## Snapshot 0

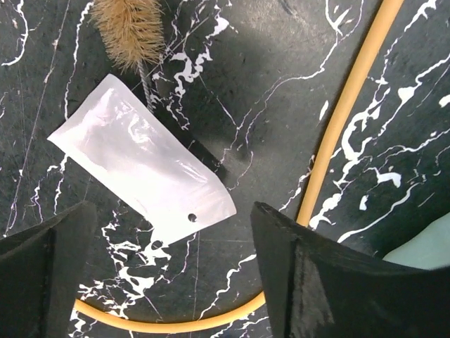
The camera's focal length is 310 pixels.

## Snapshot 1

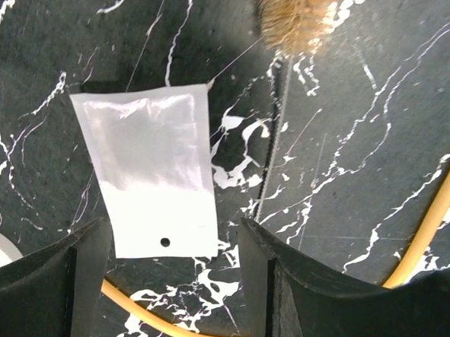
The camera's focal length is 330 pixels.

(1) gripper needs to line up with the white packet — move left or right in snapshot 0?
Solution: Left.
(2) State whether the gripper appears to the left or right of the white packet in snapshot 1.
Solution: Right.
